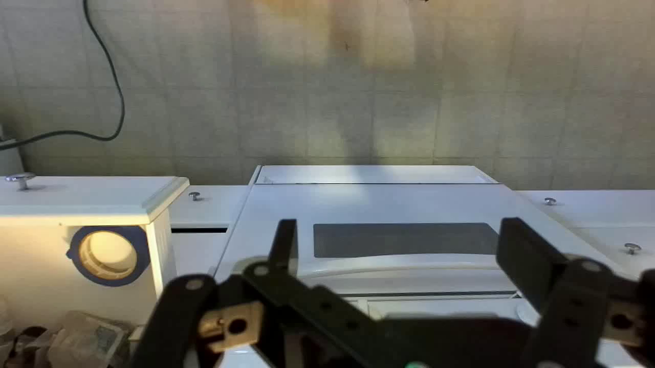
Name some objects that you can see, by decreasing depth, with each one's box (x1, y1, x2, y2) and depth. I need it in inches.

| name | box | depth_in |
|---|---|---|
| white drawer | [517, 190, 655, 228] | 42.9 |
| white drawer | [169, 186, 248, 229] | 39.5 |
| white cabinet | [518, 190, 655, 278] | 38.7 |
| white cabinet | [170, 186, 249, 275] | 36.8 |
| white drawer | [571, 227, 655, 277] | 35.1 |
| white drawer | [171, 233, 227, 276] | 31.5 |
| white oven | [216, 166, 614, 296] | 31.0 |
| clear plastic bag | [30, 311, 132, 368] | 23.1 |
| blue tape roll | [66, 226, 150, 287] | 21.4 |

